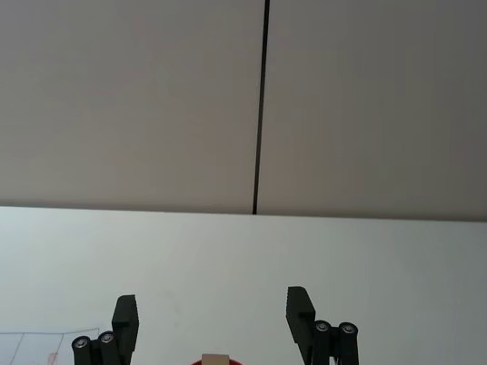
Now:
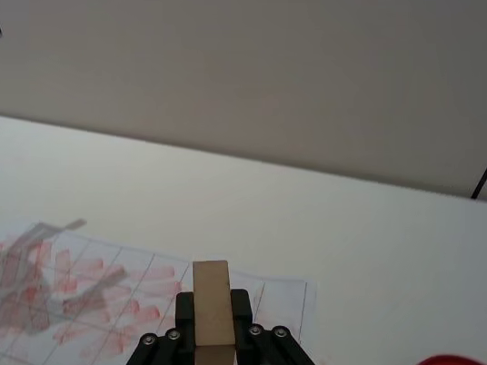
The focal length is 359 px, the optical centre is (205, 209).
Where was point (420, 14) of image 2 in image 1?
[170, 80]
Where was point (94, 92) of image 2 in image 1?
out of view
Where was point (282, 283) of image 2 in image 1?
[79, 335]
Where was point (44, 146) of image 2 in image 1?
out of view
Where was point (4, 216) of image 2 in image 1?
out of view
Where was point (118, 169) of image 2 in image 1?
out of view
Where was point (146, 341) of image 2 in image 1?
on the gripper
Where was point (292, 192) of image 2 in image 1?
[98, 244]
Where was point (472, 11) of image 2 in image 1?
[206, 77]
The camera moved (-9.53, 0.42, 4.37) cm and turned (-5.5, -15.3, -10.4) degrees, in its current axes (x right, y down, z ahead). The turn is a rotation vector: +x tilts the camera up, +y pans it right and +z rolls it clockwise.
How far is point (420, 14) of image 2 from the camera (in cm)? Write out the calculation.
In image 1: (170, 80)
Lens distortion: small
Without the rotation = (170, 80) rotated by (5.5, 15.3, 10.4) degrees = (296, 41)
Disparity in x = 296 - 420 = -124 px
Pixels from centre = 296 - 205 = 91 px
Depth = (focal length * move right - pixels from centre * move ahead) / disparity = (359 * (-9.53) - 91 * 4.37) / (-124) = (-3421.27 - 397.67) / (-124) = -3818.94 / (-124) = 30.8 cm
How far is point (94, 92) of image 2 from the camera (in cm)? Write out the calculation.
In image 1: out of view, so can't triangulate
Depth by eye ~ 45.7 cm
